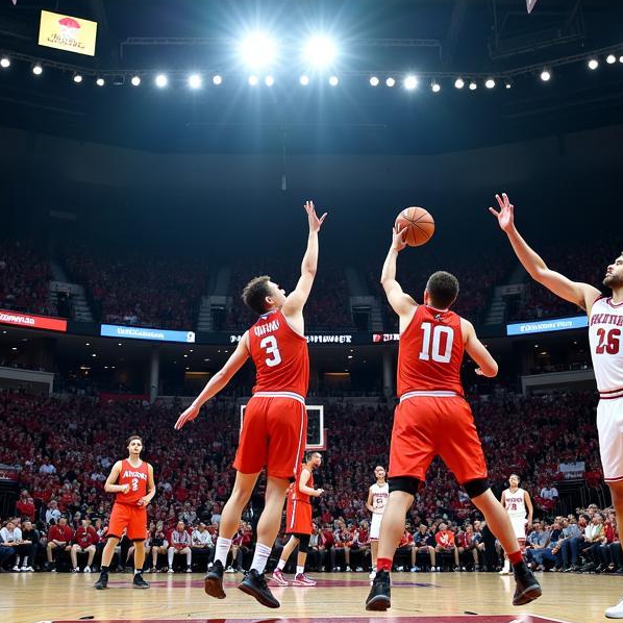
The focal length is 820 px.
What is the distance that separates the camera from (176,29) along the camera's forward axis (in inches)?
938

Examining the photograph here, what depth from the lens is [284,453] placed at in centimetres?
582

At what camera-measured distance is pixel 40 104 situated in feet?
96.1

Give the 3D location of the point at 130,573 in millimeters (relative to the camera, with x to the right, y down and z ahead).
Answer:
(-3759, 5441, 17374)

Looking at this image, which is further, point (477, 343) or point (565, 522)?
point (565, 522)

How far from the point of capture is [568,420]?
27529mm

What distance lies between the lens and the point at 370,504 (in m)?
14.1

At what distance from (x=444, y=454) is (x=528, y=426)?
2408cm

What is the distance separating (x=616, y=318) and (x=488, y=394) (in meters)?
28.2

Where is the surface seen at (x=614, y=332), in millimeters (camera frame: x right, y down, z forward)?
(1957, 136, 5256)

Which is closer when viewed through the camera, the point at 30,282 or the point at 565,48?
the point at 565,48

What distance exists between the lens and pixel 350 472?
86.1 feet

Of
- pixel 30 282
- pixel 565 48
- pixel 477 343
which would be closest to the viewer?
pixel 477 343

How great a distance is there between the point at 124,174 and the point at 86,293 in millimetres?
5171

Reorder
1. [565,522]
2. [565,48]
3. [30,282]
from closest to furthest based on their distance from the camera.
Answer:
[565,522] < [565,48] < [30,282]

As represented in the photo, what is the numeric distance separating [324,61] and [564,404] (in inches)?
566

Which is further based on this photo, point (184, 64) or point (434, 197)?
point (434, 197)

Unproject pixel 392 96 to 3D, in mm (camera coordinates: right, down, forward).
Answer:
(2942, -7836, 29322)

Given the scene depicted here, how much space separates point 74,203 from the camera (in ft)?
114

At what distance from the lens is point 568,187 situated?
109 ft

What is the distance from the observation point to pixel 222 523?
5830mm

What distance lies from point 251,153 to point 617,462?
30002 millimetres

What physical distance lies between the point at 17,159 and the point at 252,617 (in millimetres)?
28700
